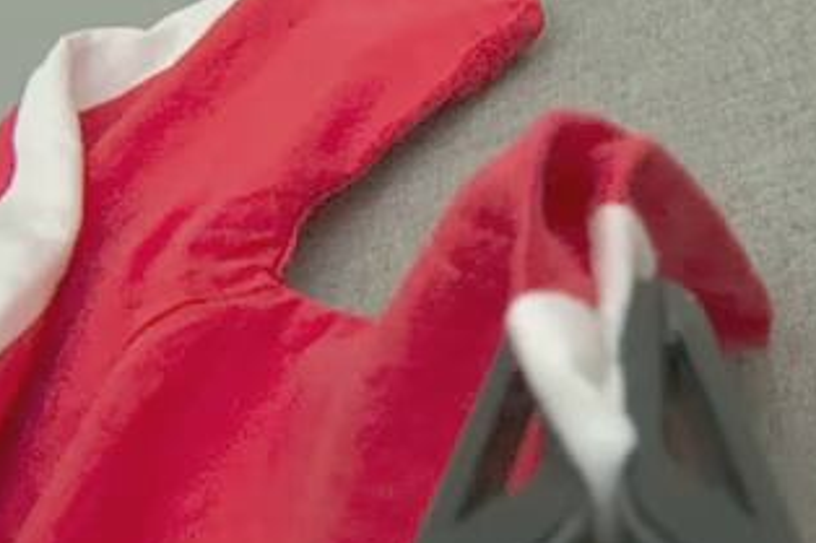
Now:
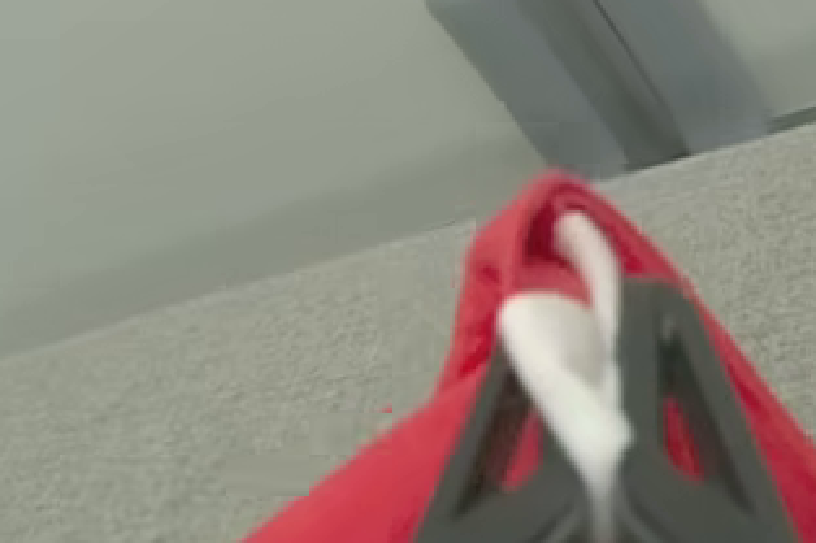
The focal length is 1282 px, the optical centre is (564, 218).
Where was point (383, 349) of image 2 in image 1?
out of view
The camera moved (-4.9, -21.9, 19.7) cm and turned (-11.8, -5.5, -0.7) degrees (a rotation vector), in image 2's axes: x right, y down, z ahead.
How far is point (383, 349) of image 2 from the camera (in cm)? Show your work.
Match in image 1: out of view, so can't triangulate
Depth ≈ 26.7 cm
